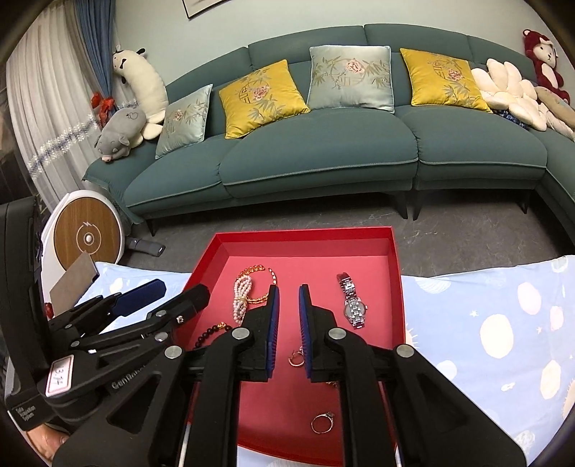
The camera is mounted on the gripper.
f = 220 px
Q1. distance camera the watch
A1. 22.2 centimeters

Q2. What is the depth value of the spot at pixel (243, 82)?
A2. 95.8 centimeters

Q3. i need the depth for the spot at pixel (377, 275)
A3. 24.5 centimeters

